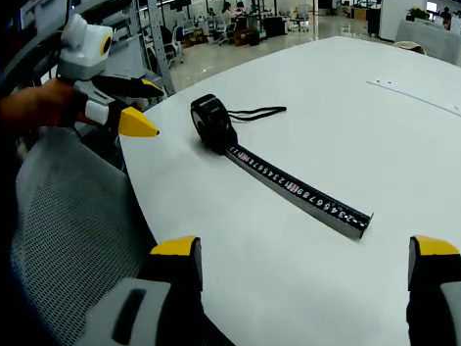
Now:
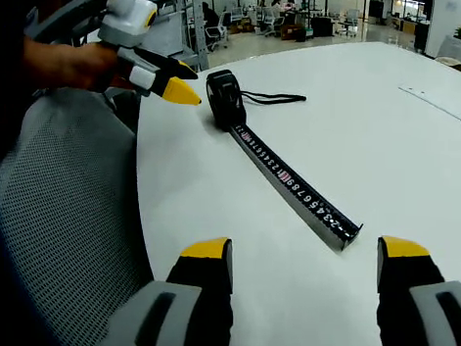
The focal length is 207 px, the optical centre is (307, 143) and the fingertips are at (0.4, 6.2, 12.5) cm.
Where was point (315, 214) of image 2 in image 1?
[331, 214]
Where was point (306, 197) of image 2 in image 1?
[318, 201]
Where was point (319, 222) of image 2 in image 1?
[336, 220]
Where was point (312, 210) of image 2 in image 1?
[327, 211]
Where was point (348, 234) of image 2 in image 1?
[362, 224]
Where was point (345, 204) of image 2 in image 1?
[351, 199]
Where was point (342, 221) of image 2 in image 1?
[354, 214]
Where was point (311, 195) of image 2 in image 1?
[322, 199]
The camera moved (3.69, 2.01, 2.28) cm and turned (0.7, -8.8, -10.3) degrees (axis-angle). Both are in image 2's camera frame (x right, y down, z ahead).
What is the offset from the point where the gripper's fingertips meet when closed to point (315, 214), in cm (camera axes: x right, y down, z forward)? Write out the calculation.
In image 1: (331, 214)
Lens distortion: small
With the camera's turn undone = (331, 214) rotated by (-0.7, 8.8, 10.3) degrees = (350, 225)
Shift in x = 350 - 315 = 35 px
Pixels from centre = 350 - 307 = 43 px
Depth = (focal length × move right - pixels from centre × move ahead) / shift = (207 × 3.69 - 43 × 2.28) / 35 = (763.83 - 98.04) / 35 = 665.79 / 35 = 19.0 cm
Right of the camera ≈ 0.8 cm
Down from the camera ≈ 6.8 cm
Offset = (right, down, depth) - fingertips = (0.8, 6.8, 19.0) - (0.4, 6.2, 12.5) = (0.4, 0.6, 6.5) cm
Between the fingers? no
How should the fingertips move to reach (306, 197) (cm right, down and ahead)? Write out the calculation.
In image 1: (318, 201)
Lens distortion: small
With the camera's turn undone = (318, 201) rotated by (-0.7, 8.8, 10.3) degrees = (339, 209)
Shift in x = 339 - 306 = 33 px
Pixels from centre = 339 - 307 = 32 px
Depth = (focal length × move right - pixels from centre × move ahead) / shift = (207 × 3.69 - 32 × 2.28) / 33 = (763.83 - 72.96) / 33 = 690.87 / 33 = 20.9 cm
Right of the camera ≈ 0.0 cm
Down from the camera ≈ 5.6 cm
Offset = (right, down, depth) - fingertips = (0.0, 5.6, 20.9) - (0.4, 6.2, 12.5) = (-0.4, -0.6, 8.4) cm
Between the fingers? no
